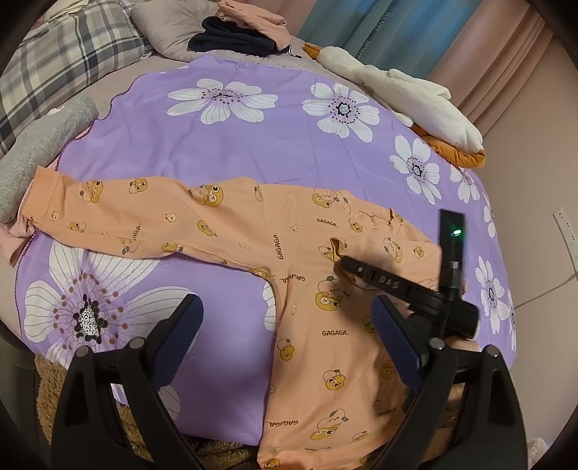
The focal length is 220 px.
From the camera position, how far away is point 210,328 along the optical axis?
0.19m

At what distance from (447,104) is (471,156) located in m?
0.21

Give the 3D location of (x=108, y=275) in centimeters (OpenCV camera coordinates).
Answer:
(-18.4, 4.0, 16.6)

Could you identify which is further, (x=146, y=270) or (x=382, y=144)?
(x=382, y=144)

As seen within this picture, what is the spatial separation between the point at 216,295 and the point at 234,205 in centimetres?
10.6

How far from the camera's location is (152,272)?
0.627 feet

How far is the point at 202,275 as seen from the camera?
212 millimetres

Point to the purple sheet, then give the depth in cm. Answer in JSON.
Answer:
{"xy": [275, 145], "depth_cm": 37.7}

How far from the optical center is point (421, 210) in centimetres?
46.8

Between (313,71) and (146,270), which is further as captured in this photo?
(313,71)

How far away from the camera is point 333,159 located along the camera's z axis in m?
0.42

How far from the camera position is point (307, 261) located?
261 millimetres

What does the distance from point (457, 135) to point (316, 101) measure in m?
0.53

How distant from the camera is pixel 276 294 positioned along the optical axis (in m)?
0.23

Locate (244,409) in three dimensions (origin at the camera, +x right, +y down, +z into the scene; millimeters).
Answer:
(-42, 160, 156)

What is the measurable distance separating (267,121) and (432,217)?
1.490 ft

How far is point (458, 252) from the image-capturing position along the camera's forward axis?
0.15 m
